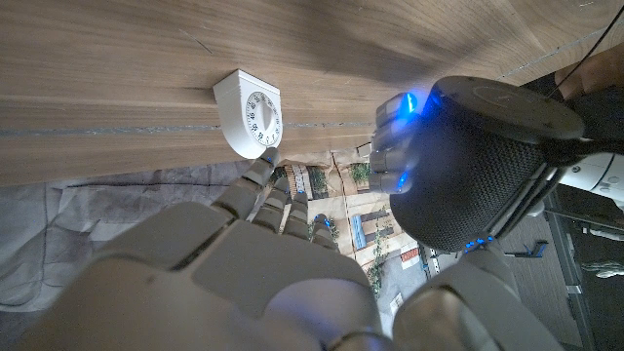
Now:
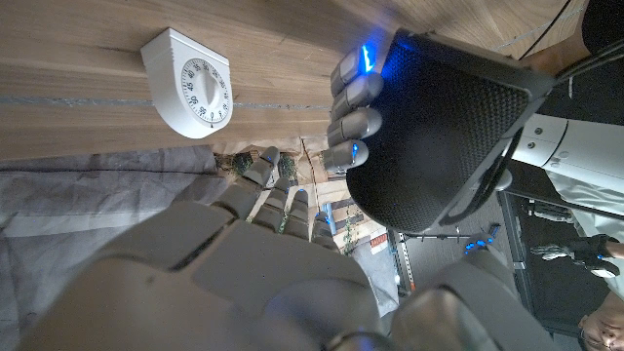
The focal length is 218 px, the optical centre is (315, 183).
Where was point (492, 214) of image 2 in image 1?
[538, 231]
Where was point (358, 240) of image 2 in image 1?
[388, 253]
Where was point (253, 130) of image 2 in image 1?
[288, 146]
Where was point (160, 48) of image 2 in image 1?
[230, 85]
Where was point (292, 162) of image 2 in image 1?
[322, 175]
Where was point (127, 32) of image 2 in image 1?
[206, 75]
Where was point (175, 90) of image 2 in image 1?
[241, 119]
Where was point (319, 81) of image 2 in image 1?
[354, 101]
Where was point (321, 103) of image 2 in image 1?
[353, 120]
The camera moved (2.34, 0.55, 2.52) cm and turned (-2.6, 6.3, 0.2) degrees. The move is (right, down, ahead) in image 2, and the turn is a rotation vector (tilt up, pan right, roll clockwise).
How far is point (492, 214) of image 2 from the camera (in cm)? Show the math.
Same point in image 1: (538, 231)
Lens distortion: small
Corrected for the turn = (538, 231) rotated by (2.6, -6.3, -0.2) degrees = (492, 216)
Shift in y = 216 - 214 = 2 px, too small to triangulate
Depth by eye ~ 188.8 cm
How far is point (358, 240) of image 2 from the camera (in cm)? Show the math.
Same point in image 1: (388, 253)
Lens distortion: small
Corrected for the turn = (388, 253) rotated by (2.6, -6.3, -0.2) degrees = (362, 240)
Shift in x = 362 - 358 = 4 px, too small to triangulate
Depth by eye ~ 101.3 cm
